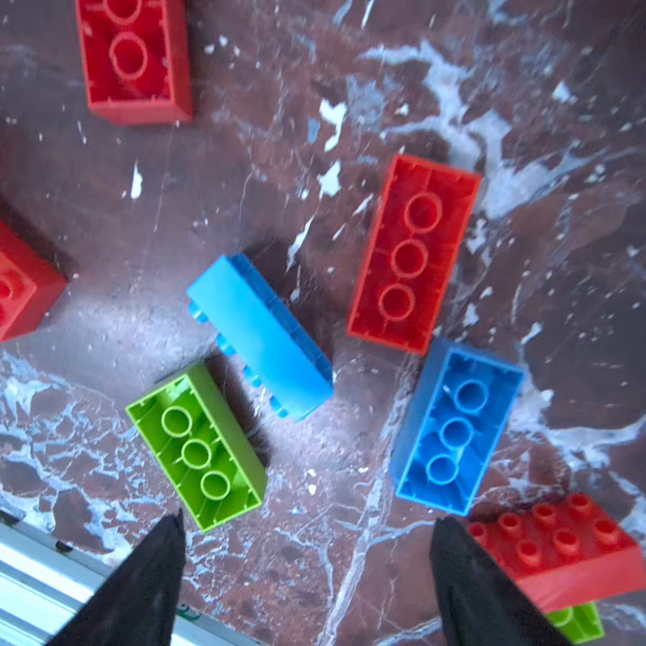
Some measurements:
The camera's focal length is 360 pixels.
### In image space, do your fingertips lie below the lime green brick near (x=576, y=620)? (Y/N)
N.

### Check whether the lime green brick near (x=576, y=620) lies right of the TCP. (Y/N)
Y.

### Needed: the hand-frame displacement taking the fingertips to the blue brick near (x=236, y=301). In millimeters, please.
left: 23, then up: 35, then forward: 62

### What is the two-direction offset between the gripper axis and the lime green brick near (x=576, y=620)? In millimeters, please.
right: 128, then down: 101

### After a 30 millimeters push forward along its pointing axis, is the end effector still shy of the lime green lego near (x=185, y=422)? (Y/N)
Y.

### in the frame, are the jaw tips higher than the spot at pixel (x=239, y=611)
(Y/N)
Y.

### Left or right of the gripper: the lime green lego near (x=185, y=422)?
left

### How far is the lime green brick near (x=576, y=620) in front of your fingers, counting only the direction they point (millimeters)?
29

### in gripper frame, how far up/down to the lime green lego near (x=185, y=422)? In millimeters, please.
down: 22

